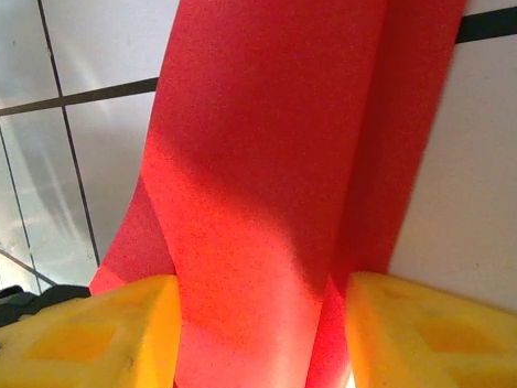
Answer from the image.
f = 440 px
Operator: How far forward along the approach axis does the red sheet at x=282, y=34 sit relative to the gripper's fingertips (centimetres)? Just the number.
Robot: 1.6
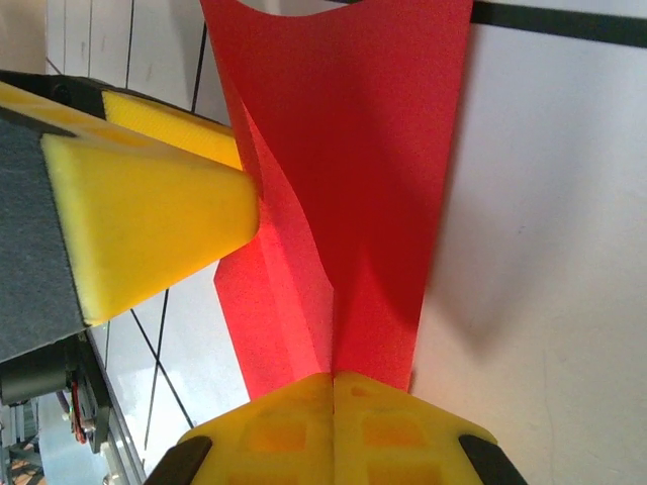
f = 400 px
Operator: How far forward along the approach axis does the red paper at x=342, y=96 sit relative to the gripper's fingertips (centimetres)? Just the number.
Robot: 3.4
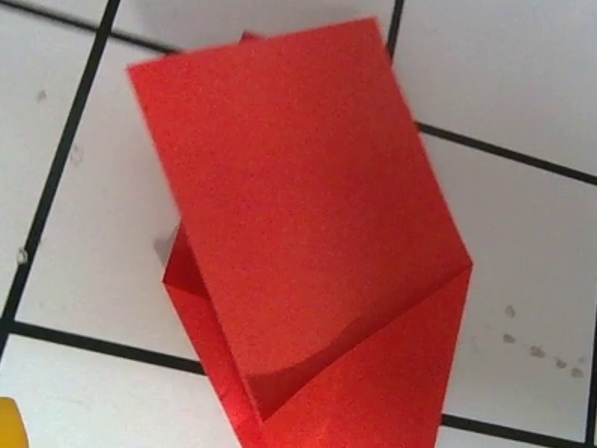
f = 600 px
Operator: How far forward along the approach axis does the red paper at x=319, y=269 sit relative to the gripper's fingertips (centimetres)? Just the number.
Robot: 8.6
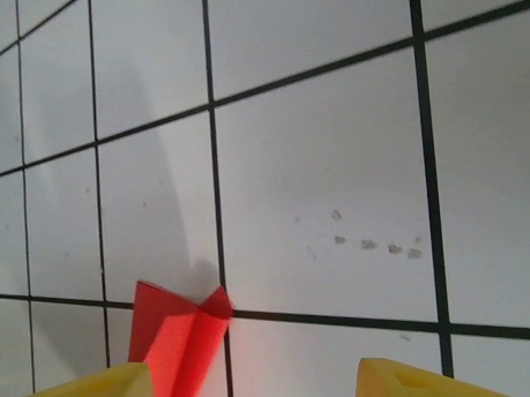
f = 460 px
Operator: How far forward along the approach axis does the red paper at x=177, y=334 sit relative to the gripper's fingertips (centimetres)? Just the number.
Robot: 10.9
